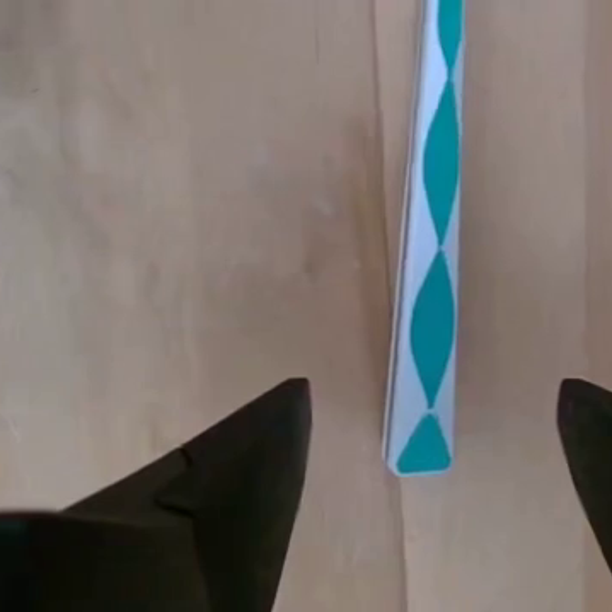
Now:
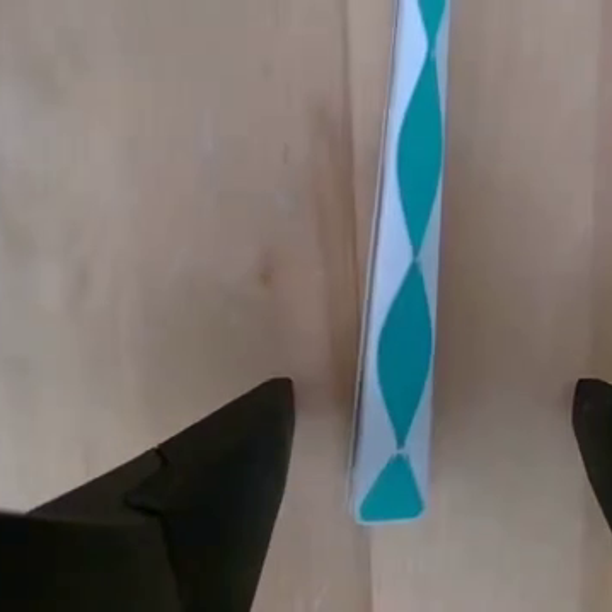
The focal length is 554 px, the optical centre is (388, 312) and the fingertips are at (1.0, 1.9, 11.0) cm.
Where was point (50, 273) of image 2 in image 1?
[123, 271]
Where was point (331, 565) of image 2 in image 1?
[368, 516]
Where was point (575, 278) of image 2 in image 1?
[572, 276]
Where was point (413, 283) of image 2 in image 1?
[438, 269]
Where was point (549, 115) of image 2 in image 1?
[547, 129]
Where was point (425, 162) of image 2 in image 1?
[446, 168]
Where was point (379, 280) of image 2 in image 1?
[410, 266]
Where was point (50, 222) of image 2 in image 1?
[124, 225]
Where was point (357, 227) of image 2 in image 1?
[387, 231]
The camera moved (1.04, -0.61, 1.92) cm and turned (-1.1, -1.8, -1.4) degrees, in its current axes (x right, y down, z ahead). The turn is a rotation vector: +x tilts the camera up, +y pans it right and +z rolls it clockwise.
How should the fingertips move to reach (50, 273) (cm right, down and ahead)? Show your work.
Match in image 1: (123, 271)
Lens distortion: small
Corrected for the turn = (123, 271) rotated by (1.1, 1.8, 1.4) degrees = (145, 255)
Parallax in x = 145 - 50 = 95 px
Pixels from centre = 145 - 388 = -243 px
Depth = (focal length × move right - pixels from centre × move ahead) / parallax = (554 × 1.04 - (-243) × 1.92) / 95 = (576.16 - (-466.56)) / 95 = 1042.72 / 95 = 11.0 cm
Right of the camera = (x - centre x) × depth / focal length = (50 - 388) × 11.0 / 554 = -6.7 cm
Down from the camera = (y - centre y) × depth / focal length = (273 - 312) × 11.0 / 554 = -0.8 cm
From the fingertips = (right, down, depth) - fingertips = (-6.7, -0.8, 11.0) - (1.0, 1.9, 11.0) = (-7.7, -2.7, 0.0) cm
If I closed now, would that point be between the fingertips? no
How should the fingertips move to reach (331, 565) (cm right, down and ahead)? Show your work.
Match in image 1: (368, 516)
Lens distortion: small
Corrected for the turn = (368, 516) rotated by (1.1, 1.8, 1.4) degrees = (381, 504)
Parallax in y = 504 - 565 = -61 px
Pixels from centre = 504 - 312 = 192 px
Depth = (focal length × move down - pixels from centre × move ahead) / parallax = (554 × (-0.61) - 192 × 1.92) / (-61) = (-337.94 - 368.64) / (-61) = -706.58 / (-61) = 11.6 cm
Right of the camera = (x - centre x) × depth / focal length = (331 - 388) × 11.6 / 554 = -1.2 cm
Down from the camera = (y - centre y) × depth / focal length = (565 - 312) × 11.6 / 554 = 5.3 cm
From the fingertips = (right, down, depth) - fingertips = (-1.2, 5.3, 11.6) - (1.0, 1.9, 11.0) = (-2.2, 3.4, 0.6) cm
If I closed now, would that point be between the fingertips? no
